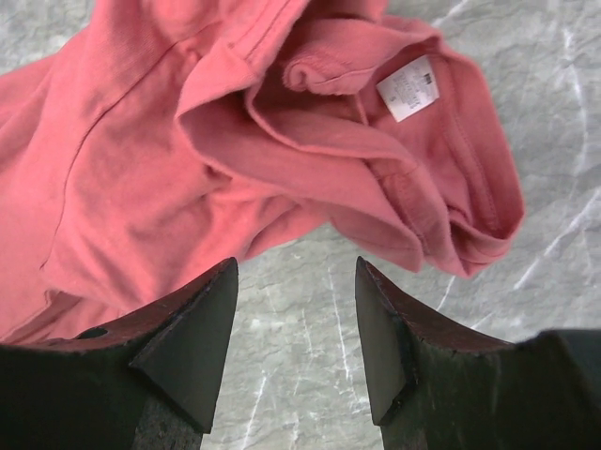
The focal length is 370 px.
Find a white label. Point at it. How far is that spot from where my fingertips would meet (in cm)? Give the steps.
Where the fingertips would meet: pixel (294, 269), depth ≈ 14.9 cm
White label: pixel (408, 87), depth ≈ 20.6 cm
Ahead = object depth − fingertip depth = 20.6 − 14.9 = 5.7 cm
Right of the fingertips ≈ 6.2 cm
Down from the fingertips ≈ -9.5 cm
Distance = √(ahead² + right² + down²) = √(5.7² + 6.2² + (-9.5)²) = 12.7 cm
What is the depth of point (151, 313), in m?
0.09
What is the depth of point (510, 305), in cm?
25.1
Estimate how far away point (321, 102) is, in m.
0.19
